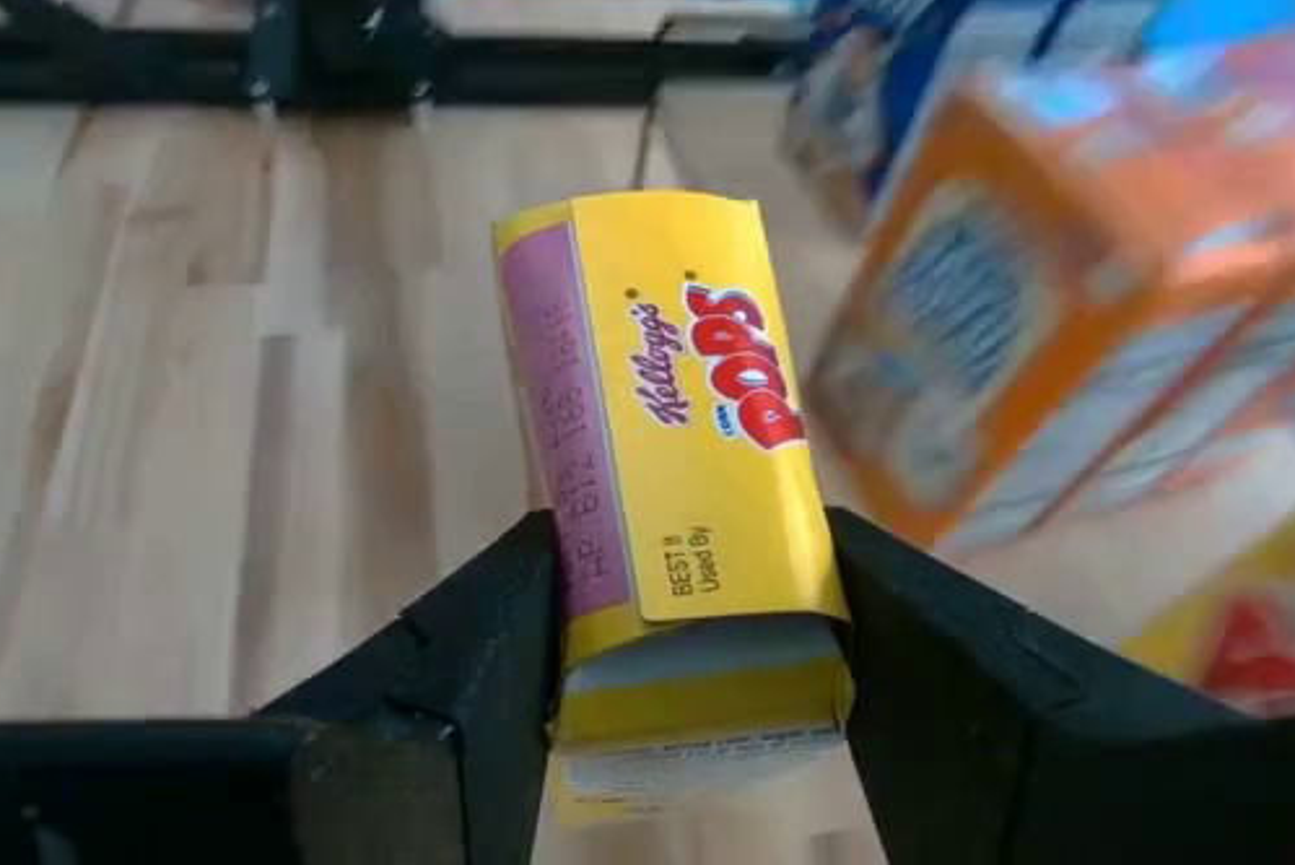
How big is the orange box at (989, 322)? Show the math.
True size ~ 12.3 cm
Opposite edges: (849, 463), (1188, 123)
Size in the image = sqrt((1188 - 849)**2 + (463 - 123)**2) = 480 px
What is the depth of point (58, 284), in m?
0.468
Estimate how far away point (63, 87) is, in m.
0.565
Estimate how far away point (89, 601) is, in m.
0.361
